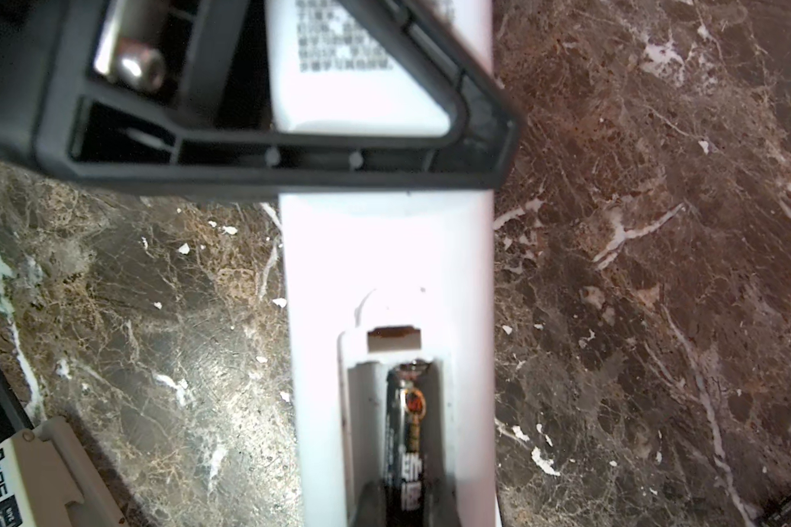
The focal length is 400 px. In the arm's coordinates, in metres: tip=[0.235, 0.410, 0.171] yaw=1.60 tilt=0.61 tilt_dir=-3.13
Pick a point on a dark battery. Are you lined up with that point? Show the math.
Dark battery: pixel (406, 407)
Going straight down, the gripper lands at: (392, 400)
Offset right in the picture: about 0.003 m
Offset up in the picture: about 0.022 m
Picture right, in the arm's axes = (cos(yaw), sin(yaw)) = (cos(1.60), sin(1.60)) = (-0.029, 1.000)
Picture up, in the arm's axes = (-sin(yaw), cos(yaw)) = (-1.000, -0.029)
Move = offset right * picture right + offset up * picture up = 0.003 * (-0.029, 1.000) + 0.022 * (-1.000, -0.029) = (-0.022, 0.002) m
Goal = tip + move = (0.235, 0.410) + (-0.022, 0.002) = (0.213, 0.412) m
Length of the move = sqrt((-0.022)^2 + 0.002^2) = 0.022 m
Lined up (within 0.02 m)? 0.022 >= 0.02, so no
